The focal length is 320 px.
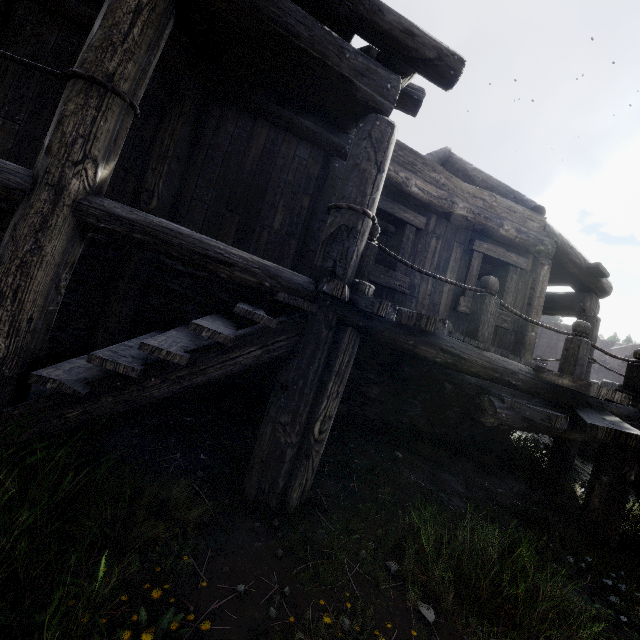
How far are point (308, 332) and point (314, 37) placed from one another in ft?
8.65

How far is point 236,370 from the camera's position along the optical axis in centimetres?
278

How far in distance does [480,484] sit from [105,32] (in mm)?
6875

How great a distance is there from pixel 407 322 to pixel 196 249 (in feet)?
6.36

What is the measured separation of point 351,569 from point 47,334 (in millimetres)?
3060

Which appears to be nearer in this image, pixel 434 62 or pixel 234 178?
pixel 434 62

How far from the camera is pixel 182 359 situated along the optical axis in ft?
8.40

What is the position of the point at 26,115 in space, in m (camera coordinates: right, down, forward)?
(-3.78, -2.63, 4.12)

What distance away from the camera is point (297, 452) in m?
2.94

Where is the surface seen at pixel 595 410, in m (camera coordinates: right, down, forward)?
(3.37, 1.11, 3.92)

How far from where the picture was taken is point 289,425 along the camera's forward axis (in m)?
2.84

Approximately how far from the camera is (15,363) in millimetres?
2379

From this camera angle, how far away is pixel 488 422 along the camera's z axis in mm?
3525

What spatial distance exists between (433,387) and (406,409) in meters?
1.41

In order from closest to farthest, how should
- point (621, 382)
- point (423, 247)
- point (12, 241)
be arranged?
point (12, 241)
point (423, 247)
point (621, 382)

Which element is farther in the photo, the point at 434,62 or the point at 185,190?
the point at 185,190

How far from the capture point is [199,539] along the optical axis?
7.80ft

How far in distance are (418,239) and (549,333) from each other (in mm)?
31502

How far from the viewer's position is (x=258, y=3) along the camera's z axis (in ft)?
8.84

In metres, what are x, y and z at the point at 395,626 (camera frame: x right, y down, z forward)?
(0.51, 2.06, 2.15)

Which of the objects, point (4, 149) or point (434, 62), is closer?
point (434, 62)

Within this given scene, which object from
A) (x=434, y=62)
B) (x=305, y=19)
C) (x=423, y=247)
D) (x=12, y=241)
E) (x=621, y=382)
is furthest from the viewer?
(x=621, y=382)

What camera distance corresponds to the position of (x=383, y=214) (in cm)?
579
